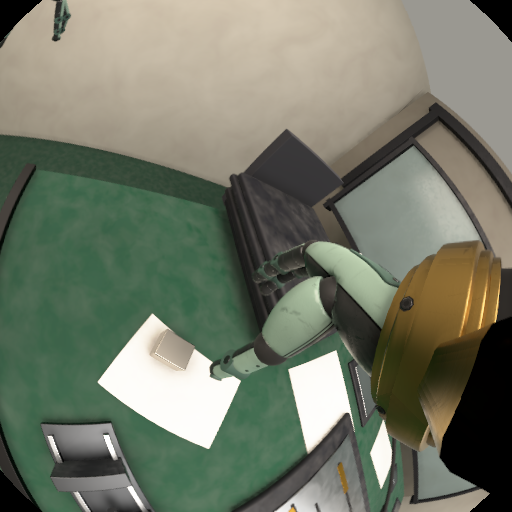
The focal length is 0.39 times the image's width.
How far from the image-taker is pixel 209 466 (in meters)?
0.208

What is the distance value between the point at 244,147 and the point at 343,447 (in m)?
2.098

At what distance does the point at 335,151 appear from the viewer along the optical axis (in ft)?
6.469

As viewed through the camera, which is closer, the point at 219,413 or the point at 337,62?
the point at 219,413

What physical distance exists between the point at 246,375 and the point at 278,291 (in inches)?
10.75

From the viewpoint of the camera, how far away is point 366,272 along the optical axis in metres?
0.066

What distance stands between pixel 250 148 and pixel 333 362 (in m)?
1.812

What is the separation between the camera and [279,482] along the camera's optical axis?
0.229 metres

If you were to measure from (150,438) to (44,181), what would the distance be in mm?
533

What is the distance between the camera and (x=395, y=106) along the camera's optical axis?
1.406 metres

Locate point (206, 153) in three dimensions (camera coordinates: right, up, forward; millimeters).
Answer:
(-450, 932, 1628)

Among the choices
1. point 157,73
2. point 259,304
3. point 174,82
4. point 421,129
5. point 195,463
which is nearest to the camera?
point 195,463

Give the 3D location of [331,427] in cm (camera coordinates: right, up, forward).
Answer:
(22.9, -52.0, 42.2)

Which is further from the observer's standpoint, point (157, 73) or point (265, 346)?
point (157, 73)

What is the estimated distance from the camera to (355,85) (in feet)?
3.945

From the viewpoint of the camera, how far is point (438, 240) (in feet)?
2.845

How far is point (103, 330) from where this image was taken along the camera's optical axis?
240mm

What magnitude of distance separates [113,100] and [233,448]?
186.9 cm

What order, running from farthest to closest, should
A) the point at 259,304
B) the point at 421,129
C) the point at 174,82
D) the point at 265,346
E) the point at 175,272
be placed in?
the point at 421,129, the point at 174,82, the point at 259,304, the point at 175,272, the point at 265,346

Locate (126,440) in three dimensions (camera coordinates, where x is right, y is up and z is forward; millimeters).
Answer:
(-195, -278, 164)

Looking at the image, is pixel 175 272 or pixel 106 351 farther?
pixel 175 272

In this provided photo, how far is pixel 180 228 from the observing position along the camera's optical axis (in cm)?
45.5

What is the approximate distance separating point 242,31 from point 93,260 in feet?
5.098
